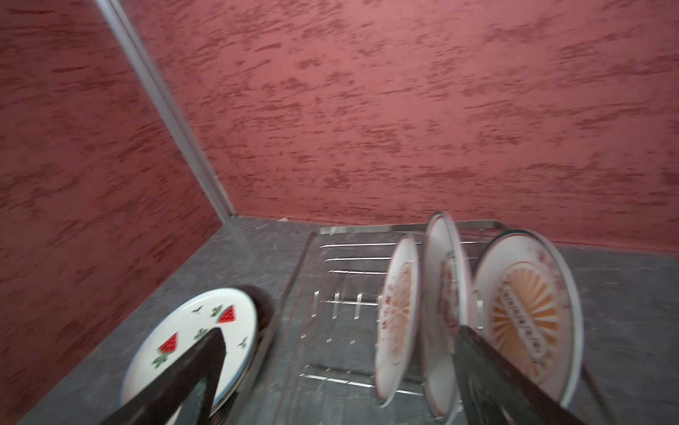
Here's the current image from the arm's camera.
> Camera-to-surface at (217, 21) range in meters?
I'd say 0.455 meters.
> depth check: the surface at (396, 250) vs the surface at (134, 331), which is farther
The surface at (134, 331), it's more distant.
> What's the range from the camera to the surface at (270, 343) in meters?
The depth is 0.404 meters.
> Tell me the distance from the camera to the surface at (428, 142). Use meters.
The camera is 0.428 meters from the surface at (428, 142).
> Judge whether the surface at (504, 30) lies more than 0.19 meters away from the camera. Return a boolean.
True
